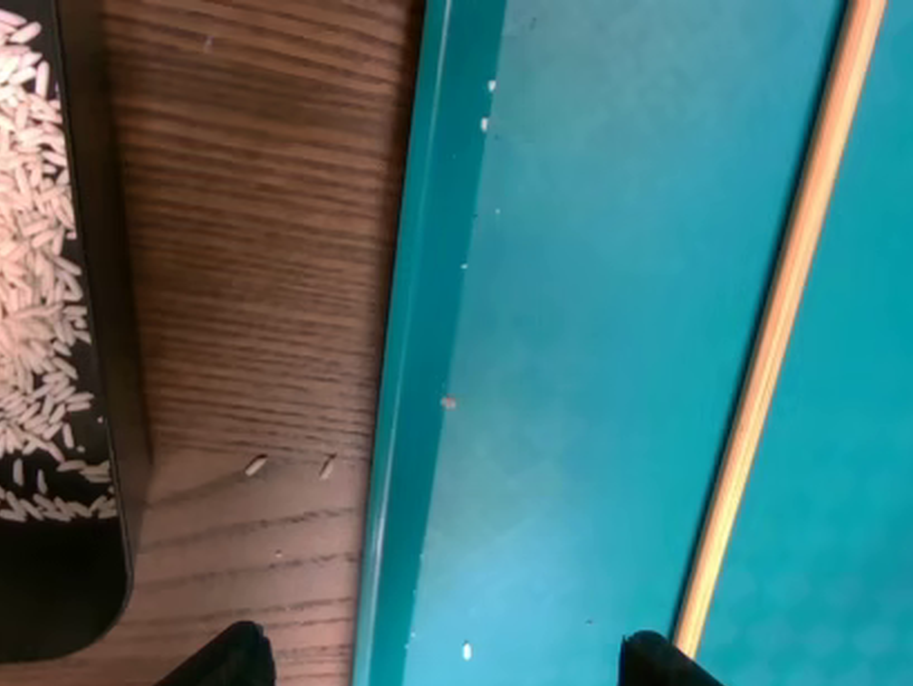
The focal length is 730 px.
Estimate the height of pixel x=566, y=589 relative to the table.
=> Around 0.000 meters
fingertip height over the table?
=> Around 0.094 meters
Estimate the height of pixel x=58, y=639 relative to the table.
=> Around 0.039 meters
